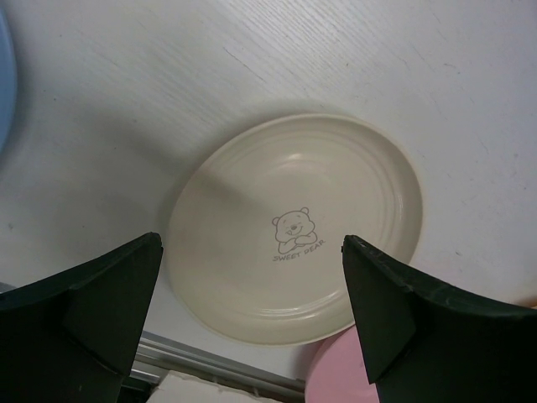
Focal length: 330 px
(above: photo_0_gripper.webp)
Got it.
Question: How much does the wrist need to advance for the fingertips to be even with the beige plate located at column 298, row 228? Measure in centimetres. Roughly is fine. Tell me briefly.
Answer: 7 cm along the approach axis.

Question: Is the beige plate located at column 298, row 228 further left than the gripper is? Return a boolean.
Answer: False

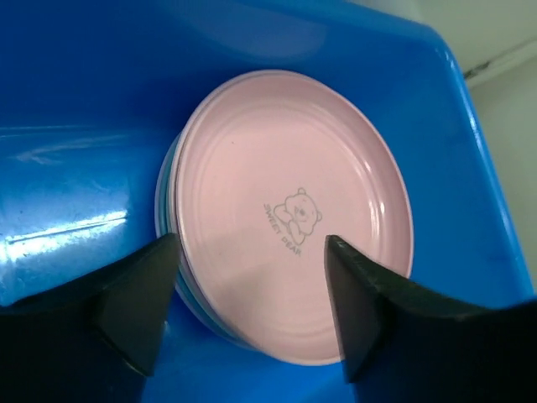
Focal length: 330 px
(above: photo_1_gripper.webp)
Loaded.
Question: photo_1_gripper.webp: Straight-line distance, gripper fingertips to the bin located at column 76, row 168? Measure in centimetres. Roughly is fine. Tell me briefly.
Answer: approx 13 cm

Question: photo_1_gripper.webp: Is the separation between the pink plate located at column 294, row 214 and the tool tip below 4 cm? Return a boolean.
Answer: False

